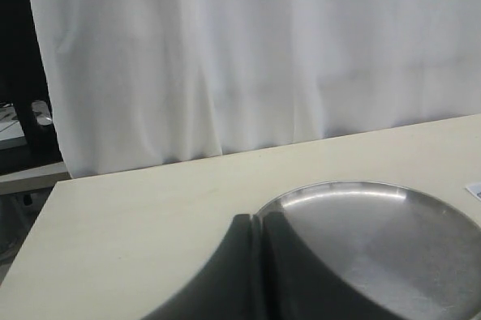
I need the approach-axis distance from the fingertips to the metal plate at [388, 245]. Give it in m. 0.263 m
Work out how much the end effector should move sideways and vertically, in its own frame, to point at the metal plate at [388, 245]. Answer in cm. right by 13.7 cm / down by 16.9 cm
